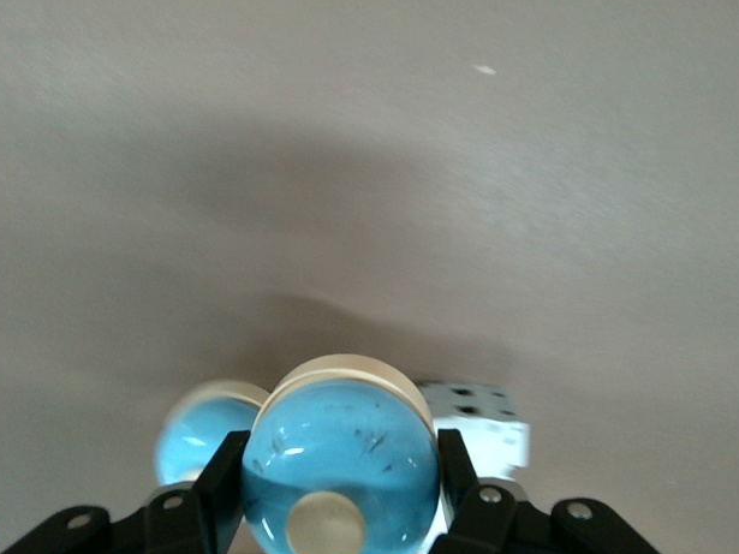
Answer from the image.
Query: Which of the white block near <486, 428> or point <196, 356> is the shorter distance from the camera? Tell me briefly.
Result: The nearer one is the white block near <486, 428>.
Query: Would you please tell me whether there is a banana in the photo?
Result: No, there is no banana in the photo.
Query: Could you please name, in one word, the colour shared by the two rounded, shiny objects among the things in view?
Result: Blue
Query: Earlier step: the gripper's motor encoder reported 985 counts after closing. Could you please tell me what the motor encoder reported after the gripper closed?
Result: 985 counts
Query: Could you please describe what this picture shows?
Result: A black gripper is around a shiny, rounded blue object with beige parts, with a similar object and a white block with dark holes behind it on a plain greyish surface.
